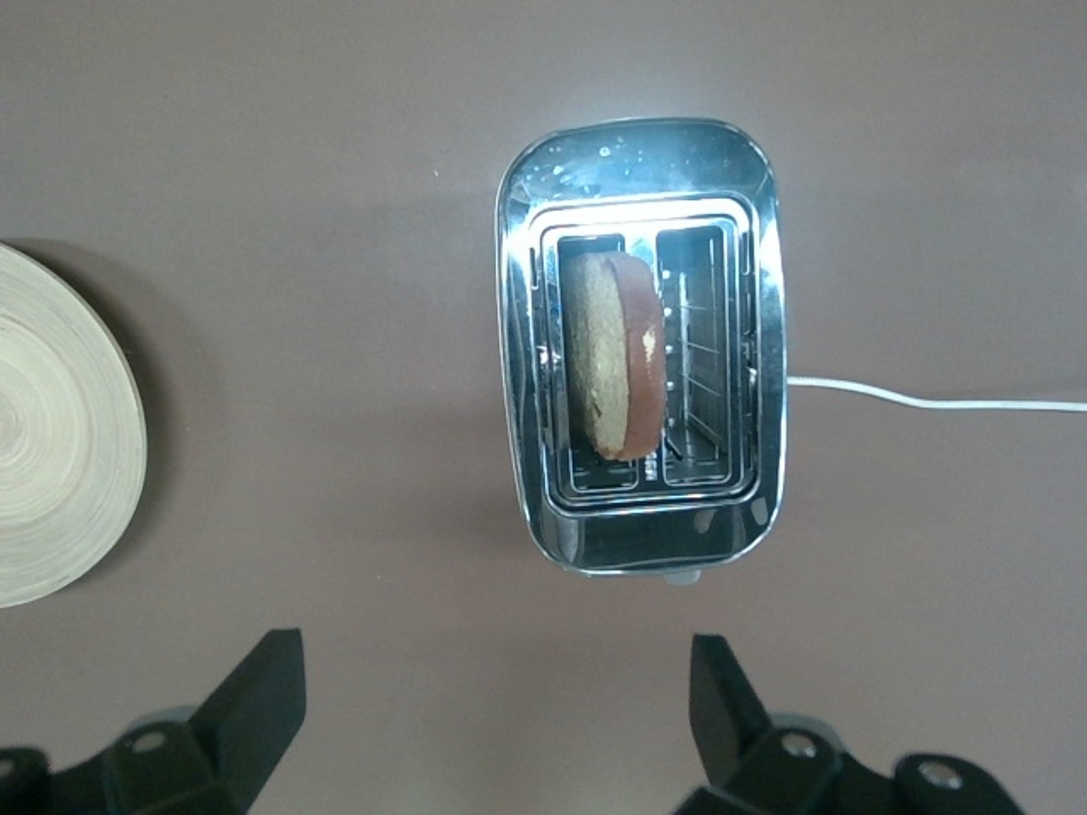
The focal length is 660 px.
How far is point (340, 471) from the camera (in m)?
0.55
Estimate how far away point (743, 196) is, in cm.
34.0
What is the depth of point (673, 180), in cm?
33.9
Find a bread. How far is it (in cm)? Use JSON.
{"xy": [613, 313], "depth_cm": 31.5}
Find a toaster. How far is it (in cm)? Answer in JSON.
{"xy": [676, 194], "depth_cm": 34.0}
